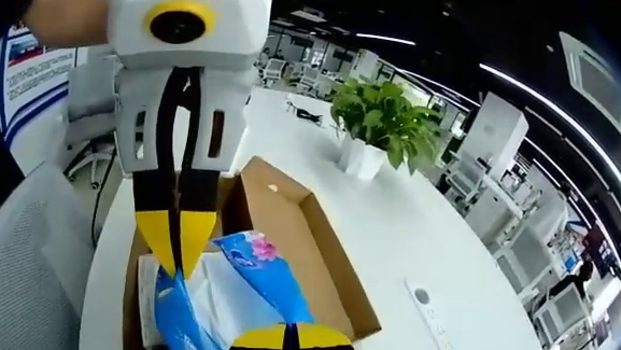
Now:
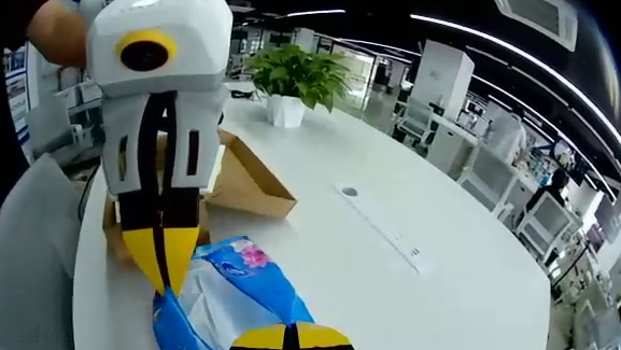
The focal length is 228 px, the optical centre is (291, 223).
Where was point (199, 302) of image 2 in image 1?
moved
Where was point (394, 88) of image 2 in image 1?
[443, 132]
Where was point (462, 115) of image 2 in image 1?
[506, 177]
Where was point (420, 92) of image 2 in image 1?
[471, 144]
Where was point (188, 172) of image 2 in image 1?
moved
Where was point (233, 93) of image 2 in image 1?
[298, 111]
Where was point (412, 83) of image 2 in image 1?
[465, 133]
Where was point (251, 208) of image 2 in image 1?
hidden
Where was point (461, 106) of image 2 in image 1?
[507, 166]
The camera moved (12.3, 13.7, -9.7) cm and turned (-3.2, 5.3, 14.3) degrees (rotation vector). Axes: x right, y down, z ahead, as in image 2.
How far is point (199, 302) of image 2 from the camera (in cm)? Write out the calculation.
Match in image 1: it moved, so can't triangulate
Depth ≈ 13.1 cm
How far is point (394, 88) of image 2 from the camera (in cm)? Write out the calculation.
Match in image 1: (443, 132)
Lens distortion: too large to triangulate
Depth ≈ 467.8 cm
